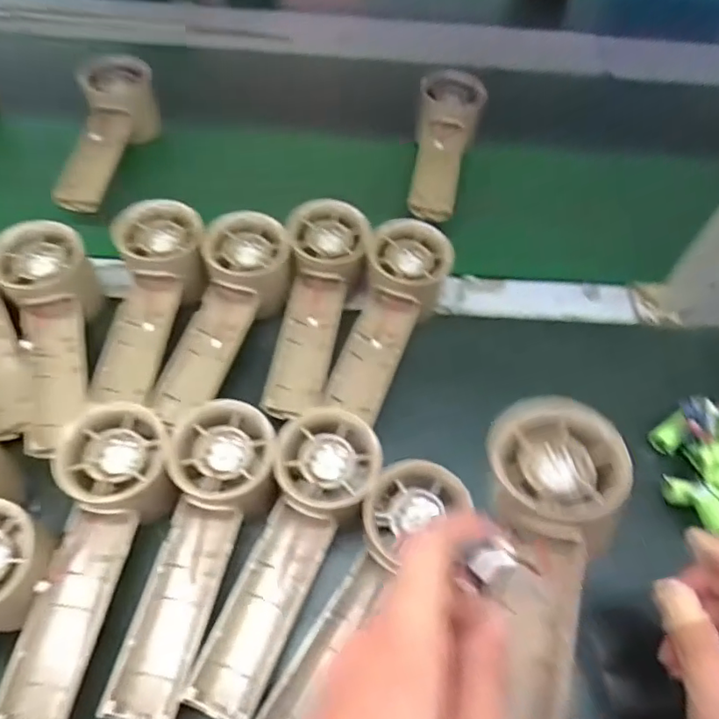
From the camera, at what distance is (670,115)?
48.1 cm

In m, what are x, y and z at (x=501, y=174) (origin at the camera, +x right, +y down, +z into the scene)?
(0.163, -0.212, 0.641)

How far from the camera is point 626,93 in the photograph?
0.519 m

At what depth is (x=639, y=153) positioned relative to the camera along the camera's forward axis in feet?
1.679

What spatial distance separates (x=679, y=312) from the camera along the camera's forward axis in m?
0.426

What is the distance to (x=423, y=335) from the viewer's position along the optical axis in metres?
0.667

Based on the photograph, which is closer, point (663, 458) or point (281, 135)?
point (663, 458)

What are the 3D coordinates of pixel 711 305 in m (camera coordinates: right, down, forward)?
(0.253, -0.039, 0.403)

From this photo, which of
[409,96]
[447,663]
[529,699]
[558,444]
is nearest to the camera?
[447,663]

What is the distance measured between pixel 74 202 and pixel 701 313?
48.5 cm

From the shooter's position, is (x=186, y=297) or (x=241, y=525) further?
(x=186, y=297)

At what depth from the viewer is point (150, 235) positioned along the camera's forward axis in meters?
0.389

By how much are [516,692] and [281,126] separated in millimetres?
548

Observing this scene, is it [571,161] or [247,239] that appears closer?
[247,239]

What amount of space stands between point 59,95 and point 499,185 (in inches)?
18.62

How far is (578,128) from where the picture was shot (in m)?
0.565

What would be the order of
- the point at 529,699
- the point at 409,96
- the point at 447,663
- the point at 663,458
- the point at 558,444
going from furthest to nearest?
1. the point at 409,96
2. the point at 663,458
3. the point at 558,444
4. the point at 529,699
5. the point at 447,663

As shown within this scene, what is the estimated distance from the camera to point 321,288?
392 millimetres

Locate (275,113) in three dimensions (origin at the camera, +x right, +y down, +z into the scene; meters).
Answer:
(-0.087, -0.256, 0.583)

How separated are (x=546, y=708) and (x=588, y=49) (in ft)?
2.313

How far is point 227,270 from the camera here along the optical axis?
1.233ft

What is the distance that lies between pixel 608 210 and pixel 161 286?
42.3 centimetres

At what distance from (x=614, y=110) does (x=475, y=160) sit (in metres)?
0.166
